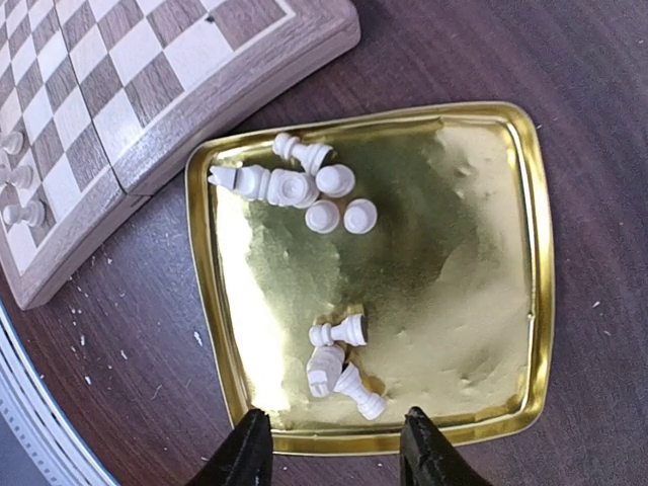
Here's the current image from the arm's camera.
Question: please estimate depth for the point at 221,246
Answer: around 17.5 cm

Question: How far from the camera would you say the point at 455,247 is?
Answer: around 16.2 cm

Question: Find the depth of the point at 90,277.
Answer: around 19.1 cm

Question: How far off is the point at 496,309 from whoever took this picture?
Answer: around 16.2 cm

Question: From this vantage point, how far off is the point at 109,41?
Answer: around 14.7 cm

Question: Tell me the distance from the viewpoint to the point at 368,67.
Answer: around 16.1 cm

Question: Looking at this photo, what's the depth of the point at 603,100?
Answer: around 14.5 cm

